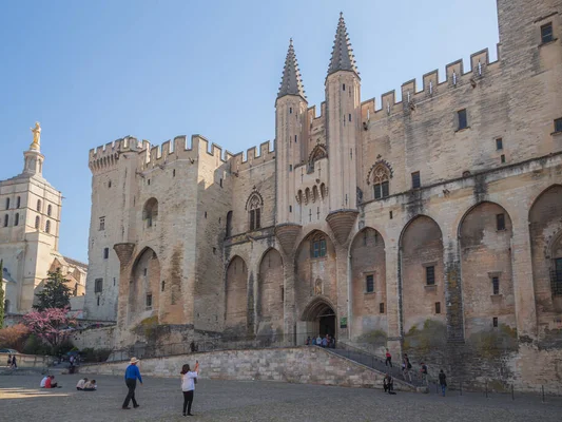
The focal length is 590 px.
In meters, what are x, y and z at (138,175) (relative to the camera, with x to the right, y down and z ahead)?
(-9.50, -2.36, 39.33)

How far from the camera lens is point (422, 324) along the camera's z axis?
26.3 metres

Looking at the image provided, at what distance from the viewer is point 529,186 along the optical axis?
77.9 ft

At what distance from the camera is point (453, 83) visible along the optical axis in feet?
93.8

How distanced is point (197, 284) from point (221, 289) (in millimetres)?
2127

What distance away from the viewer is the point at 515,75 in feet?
85.7

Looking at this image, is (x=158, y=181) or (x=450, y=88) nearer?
(x=450, y=88)

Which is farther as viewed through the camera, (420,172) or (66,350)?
(66,350)

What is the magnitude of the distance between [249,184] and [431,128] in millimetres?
12950

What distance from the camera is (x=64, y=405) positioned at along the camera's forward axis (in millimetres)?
14867

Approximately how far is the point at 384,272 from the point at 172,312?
12877 millimetres

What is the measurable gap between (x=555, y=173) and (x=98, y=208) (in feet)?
107

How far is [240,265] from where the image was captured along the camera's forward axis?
118 ft

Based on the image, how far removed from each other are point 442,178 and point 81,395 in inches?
719

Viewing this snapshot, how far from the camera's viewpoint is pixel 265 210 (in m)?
36.0

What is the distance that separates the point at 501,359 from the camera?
23274mm

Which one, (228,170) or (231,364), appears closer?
(231,364)

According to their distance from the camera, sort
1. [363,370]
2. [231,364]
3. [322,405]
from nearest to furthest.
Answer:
[322,405] → [363,370] → [231,364]

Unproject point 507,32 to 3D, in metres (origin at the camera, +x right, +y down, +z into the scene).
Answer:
(10.20, -8.05, 26.73)

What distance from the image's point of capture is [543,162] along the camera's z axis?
23.5m

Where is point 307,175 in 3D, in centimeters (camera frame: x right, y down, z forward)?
(145, -194, 3255)

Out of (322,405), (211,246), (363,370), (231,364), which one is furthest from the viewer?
(211,246)

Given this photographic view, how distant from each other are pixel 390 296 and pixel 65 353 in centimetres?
2355
